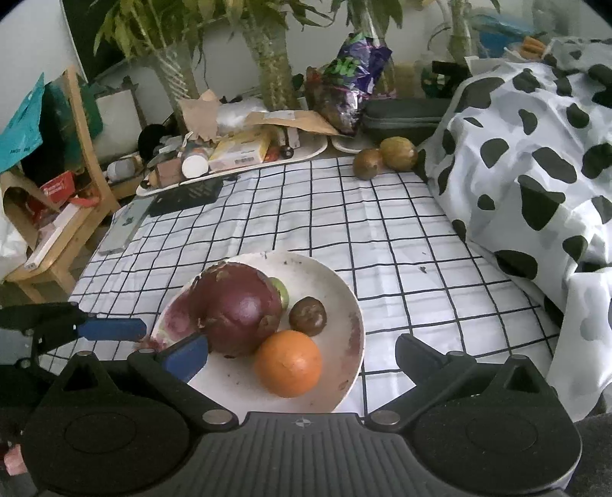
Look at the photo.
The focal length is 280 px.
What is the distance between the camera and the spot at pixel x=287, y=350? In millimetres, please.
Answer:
192 millimetres.
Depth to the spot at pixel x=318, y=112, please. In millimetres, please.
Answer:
529 millimetres.
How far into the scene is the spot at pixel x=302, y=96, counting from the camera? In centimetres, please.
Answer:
80.3 centimetres.
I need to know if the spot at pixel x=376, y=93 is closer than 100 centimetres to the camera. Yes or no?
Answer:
Yes.
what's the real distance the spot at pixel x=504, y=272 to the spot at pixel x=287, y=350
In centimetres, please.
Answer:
23.9 centimetres.
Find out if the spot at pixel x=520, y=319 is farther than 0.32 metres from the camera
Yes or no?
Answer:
No.
